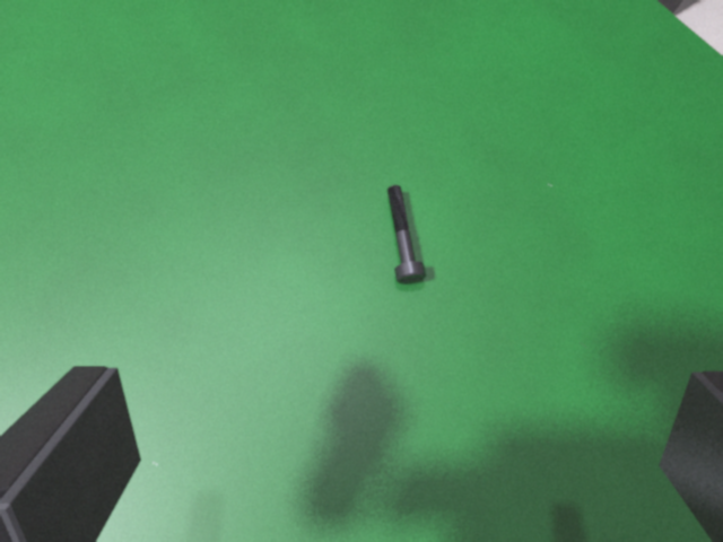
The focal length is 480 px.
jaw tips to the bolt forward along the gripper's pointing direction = 0.10 m
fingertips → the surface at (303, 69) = 0.18 m
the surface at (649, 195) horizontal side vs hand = Right
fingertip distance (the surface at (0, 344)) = 0.15 m
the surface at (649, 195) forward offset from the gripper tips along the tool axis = 0.14 m
